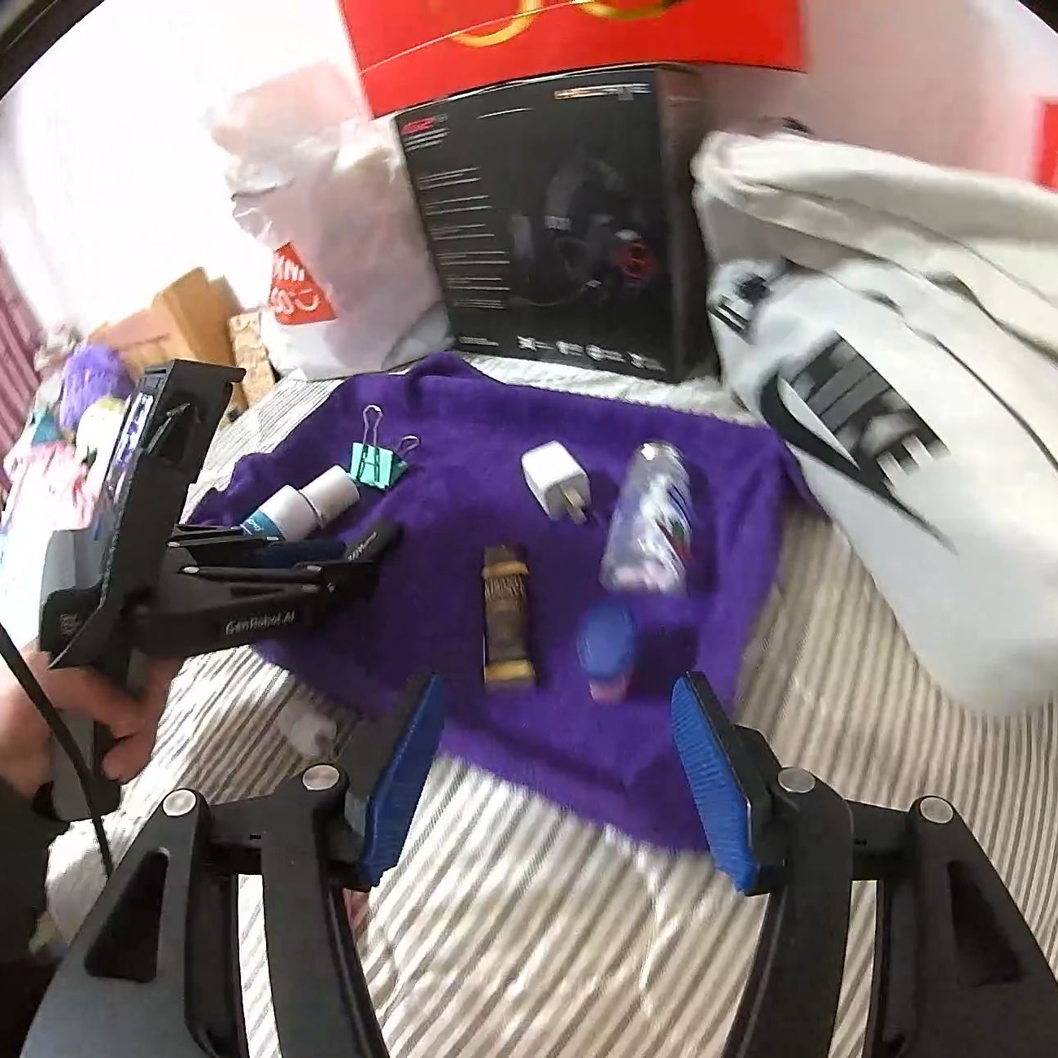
Operator: Estimate the white charger plug at (555, 475)'s real width, not how big it looks in the image.
Robot: 0.028m
Operator: Identify whichever of the purple fleece towel at (609, 762) and the white charger plug at (555, 475) lies farther from the camera.
Robot: the white charger plug
Operator: For this image, determine the depth of the white Nike bag at (953, 475).
Robot: 0.142m
Operator: How long is the white charger plug at (555, 475) at its longest point?
Robot: 0.048m
